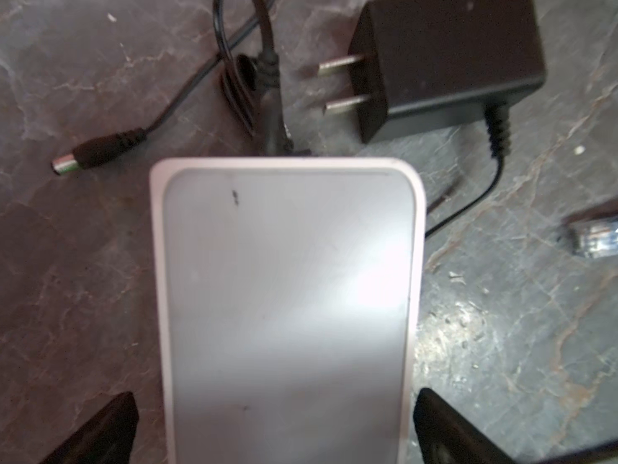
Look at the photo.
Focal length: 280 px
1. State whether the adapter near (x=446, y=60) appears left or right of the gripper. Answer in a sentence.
The answer is right.
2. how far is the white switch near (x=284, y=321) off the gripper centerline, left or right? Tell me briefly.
Best guess: 0.3 centimeters right.
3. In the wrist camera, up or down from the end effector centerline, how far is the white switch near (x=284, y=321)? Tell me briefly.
About 3.6 centimeters up.
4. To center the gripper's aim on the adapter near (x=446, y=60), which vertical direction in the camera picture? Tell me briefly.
Up, toward the adapter near (x=446, y=60).
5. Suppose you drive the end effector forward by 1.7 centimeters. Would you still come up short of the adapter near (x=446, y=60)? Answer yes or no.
Yes.
